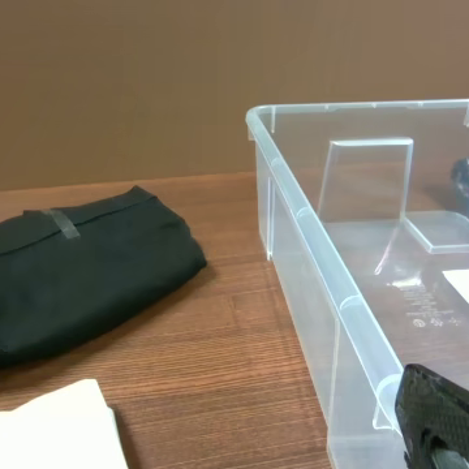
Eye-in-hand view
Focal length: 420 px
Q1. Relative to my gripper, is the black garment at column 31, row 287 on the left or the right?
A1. Left, I think.

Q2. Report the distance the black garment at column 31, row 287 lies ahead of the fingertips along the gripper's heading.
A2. 21.9 cm forward.

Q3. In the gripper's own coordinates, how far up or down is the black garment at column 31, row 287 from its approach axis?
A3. You'd move 11.7 cm down.

